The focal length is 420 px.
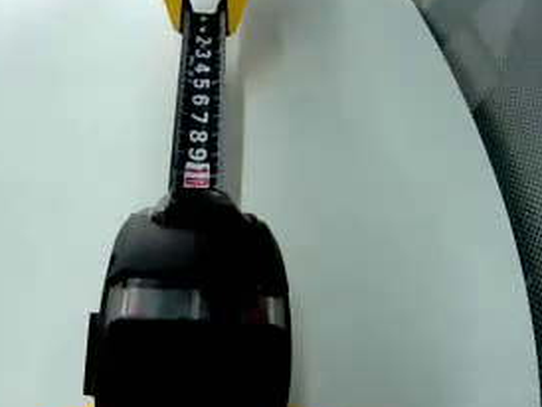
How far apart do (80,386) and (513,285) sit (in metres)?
0.229

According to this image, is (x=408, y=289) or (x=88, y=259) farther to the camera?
(x=408, y=289)

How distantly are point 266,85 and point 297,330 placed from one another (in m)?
0.150

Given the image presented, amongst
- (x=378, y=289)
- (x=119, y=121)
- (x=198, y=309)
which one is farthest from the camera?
(x=119, y=121)

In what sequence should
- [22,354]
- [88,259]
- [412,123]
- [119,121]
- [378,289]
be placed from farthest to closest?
[412,123] → [119,121] → [378,289] → [88,259] → [22,354]

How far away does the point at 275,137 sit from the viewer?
9.09 inches

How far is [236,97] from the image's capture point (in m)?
0.242

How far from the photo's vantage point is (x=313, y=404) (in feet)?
0.521

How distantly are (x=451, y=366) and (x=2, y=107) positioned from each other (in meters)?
0.284

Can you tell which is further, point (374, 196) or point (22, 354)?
point (374, 196)

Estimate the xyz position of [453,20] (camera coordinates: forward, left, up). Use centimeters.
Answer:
(34.8, -18.1, 17.4)

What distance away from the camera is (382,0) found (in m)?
0.354

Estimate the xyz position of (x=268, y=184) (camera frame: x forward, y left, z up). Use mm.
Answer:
(212, 1, 10)

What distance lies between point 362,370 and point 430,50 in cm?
26.9

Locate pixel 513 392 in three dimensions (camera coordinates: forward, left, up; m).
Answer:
(0.176, -0.131, -0.095)

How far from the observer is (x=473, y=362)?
0.181 metres

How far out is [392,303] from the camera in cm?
19.0

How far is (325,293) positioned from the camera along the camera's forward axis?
7.33 inches

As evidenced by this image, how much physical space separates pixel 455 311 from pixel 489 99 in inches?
8.29

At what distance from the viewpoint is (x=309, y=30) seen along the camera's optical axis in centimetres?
29.8

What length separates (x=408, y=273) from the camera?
201mm

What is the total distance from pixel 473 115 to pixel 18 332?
36.4cm

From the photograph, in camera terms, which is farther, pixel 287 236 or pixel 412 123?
pixel 412 123
